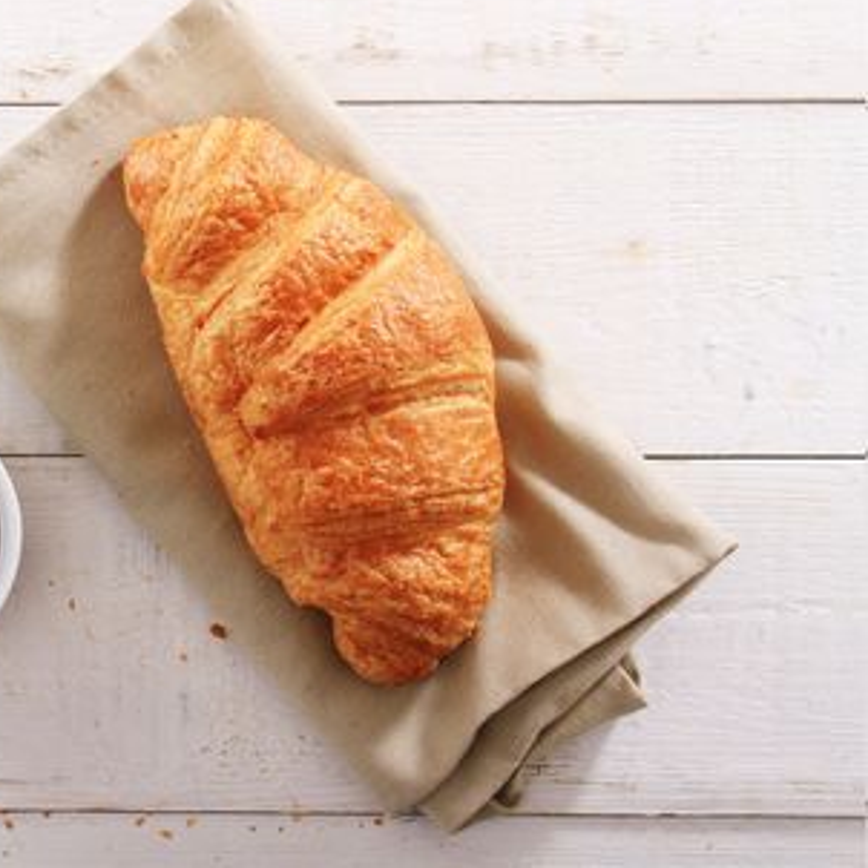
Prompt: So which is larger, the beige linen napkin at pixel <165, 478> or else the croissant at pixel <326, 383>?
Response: The beige linen napkin.

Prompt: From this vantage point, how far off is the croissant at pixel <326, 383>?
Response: 0.585 meters.

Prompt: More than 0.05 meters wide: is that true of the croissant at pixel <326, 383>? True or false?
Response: True.

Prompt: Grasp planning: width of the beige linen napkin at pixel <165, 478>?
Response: 0.113 meters.

